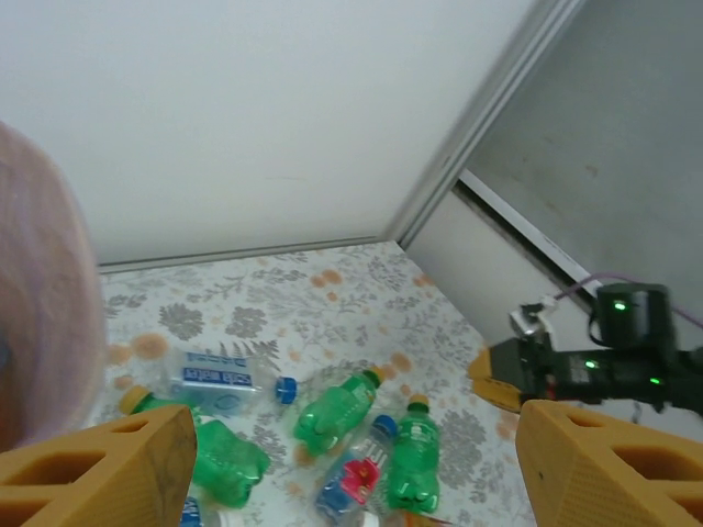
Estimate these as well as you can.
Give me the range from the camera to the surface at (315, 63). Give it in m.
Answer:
approximately 0.609 metres
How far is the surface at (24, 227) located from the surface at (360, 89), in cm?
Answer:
approximately 55.9 centimetres
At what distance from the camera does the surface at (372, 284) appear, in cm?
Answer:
approximately 84.9 centimetres
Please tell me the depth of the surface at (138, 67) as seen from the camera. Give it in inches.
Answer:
approximately 18.6 inches
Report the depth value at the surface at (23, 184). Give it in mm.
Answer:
approximately 242 millimetres
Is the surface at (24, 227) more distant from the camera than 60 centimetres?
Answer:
no
